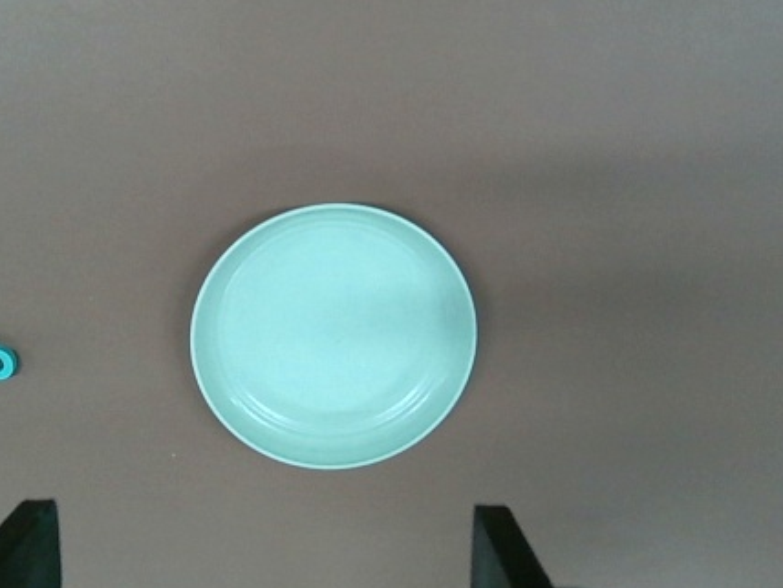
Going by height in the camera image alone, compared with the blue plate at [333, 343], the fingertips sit lower.
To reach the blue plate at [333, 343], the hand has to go right.
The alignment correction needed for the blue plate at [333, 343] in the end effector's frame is 2.5 centimeters to the right and 3.9 centimeters down.
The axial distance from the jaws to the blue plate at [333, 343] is 34.7 centimeters.
